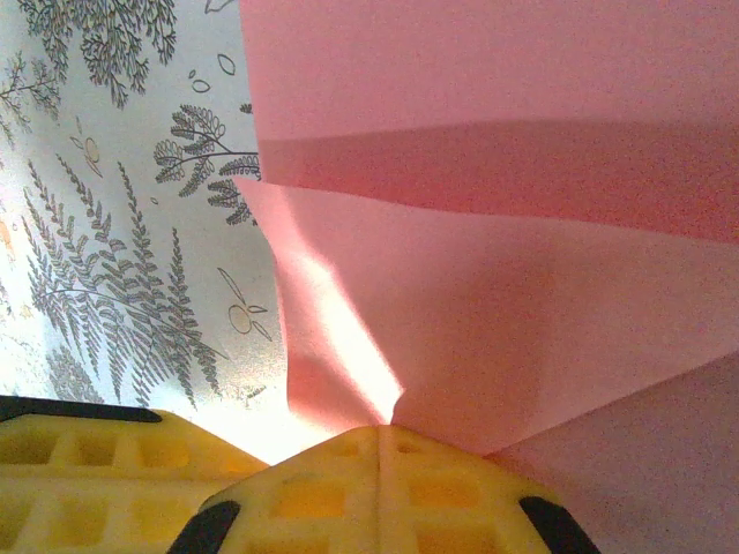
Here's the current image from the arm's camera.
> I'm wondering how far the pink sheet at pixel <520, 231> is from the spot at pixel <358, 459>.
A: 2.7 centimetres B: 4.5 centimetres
B
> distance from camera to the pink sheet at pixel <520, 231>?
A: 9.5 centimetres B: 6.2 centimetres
B
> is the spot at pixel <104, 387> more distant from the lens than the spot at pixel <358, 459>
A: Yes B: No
A
